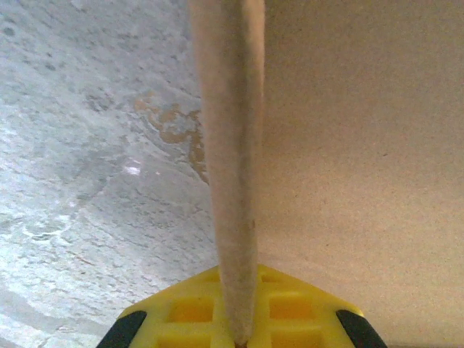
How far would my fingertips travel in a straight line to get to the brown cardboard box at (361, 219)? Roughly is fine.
roughly 5 centimetres
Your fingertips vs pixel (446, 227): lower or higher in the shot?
lower
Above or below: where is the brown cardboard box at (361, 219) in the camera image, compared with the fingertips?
above
